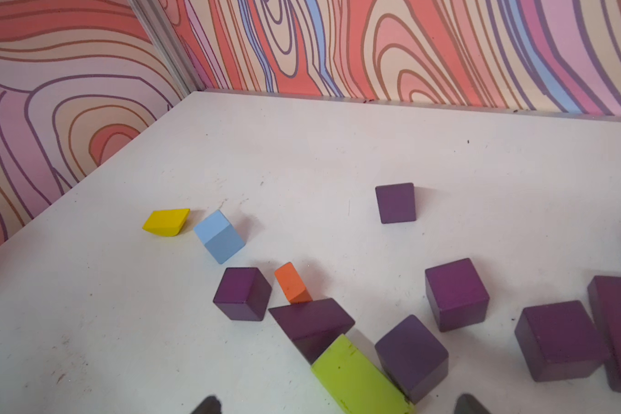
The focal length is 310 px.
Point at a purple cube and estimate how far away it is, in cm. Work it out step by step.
Location: (413, 355)
Opposite edges: (390, 378), (436, 338)
Size in pixels = √((436 - 390)² + (378 - 338)²) = 61 px
Physical size ≈ 3.3 cm
Depth = focal length × physical size / size in pixels = 310 × 3.3 / 61 = 16.8 cm
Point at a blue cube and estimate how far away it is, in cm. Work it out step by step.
Location: (215, 231)
Opposite edges: (205, 218), (232, 254)
Size in pixels = √((232 - 205)² + (254 - 218)²) = 45 px
Physical size ≈ 4.1 cm
Depth = focal length × physical size / size in pixels = 310 × 4.1 / 45 = 28.2 cm
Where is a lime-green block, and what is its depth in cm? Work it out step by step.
Location: (377, 407)
Opposite edges: (344, 411), (383, 375)
Size in pixels = √((383 - 344)² + (411 - 375)²) = 53 px
Physical size ≈ 3.0 cm
Depth = focal length × physical size / size in pixels = 310 × 3.0 / 53 = 17.5 cm
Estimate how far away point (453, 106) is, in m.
0.388
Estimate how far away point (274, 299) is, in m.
0.259
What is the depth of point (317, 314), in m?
0.216
